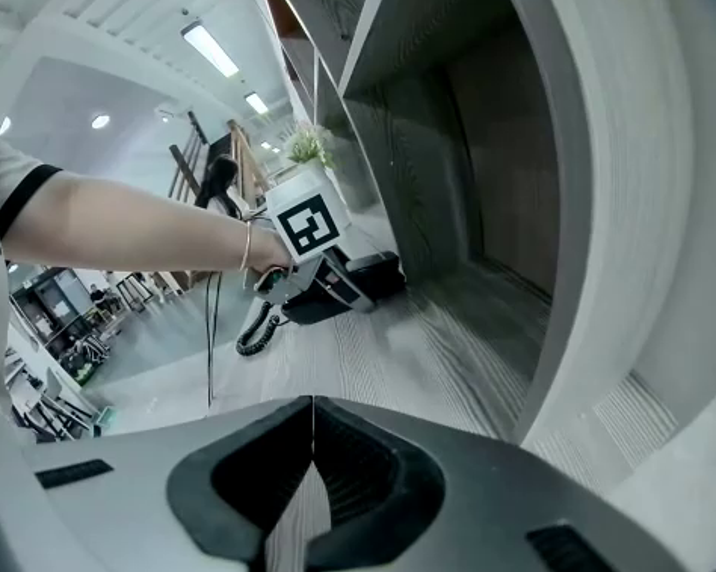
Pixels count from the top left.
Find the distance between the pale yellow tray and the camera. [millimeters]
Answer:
no pale yellow tray in view
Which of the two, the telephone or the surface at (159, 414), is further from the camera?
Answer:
surface at (159, 414)
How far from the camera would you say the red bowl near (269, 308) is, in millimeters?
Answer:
red bowl not found
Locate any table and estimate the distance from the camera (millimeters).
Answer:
(443, 350), 233 mm
